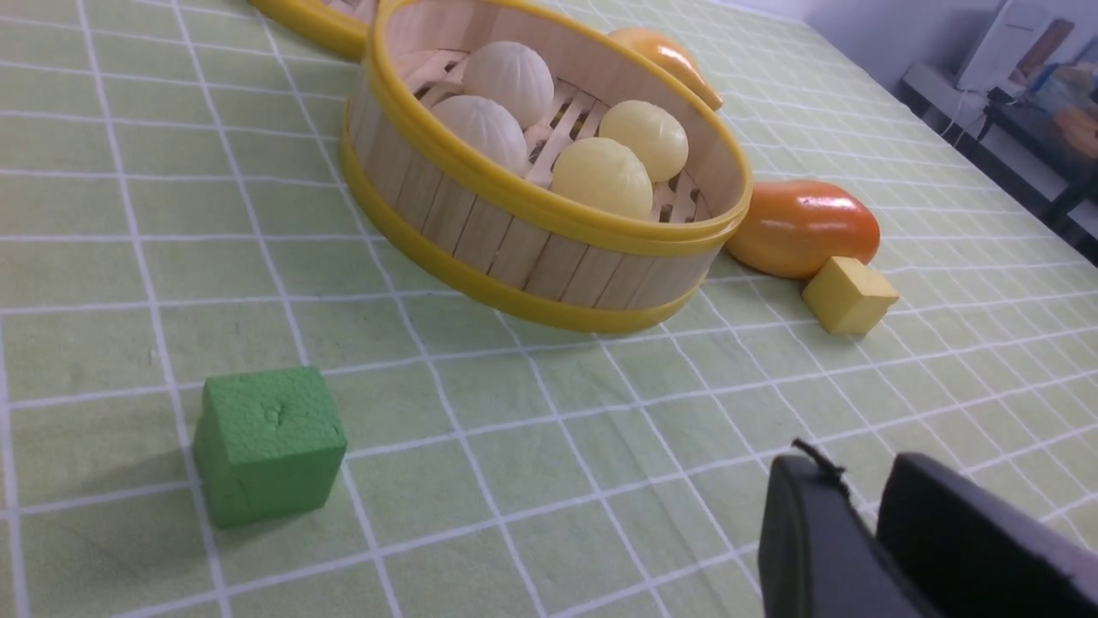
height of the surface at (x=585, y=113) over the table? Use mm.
about 25 mm
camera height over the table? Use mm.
about 233 mm
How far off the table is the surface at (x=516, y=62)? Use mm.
about 61 mm
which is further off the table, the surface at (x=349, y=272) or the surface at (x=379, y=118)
the surface at (x=379, y=118)
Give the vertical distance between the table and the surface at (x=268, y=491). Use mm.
about 17 mm
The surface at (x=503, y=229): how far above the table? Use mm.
about 40 mm
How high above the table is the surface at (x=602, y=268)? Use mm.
about 39 mm
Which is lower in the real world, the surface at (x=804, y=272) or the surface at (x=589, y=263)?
the surface at (x=804, y=272)
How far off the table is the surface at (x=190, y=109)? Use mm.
about 0 mm
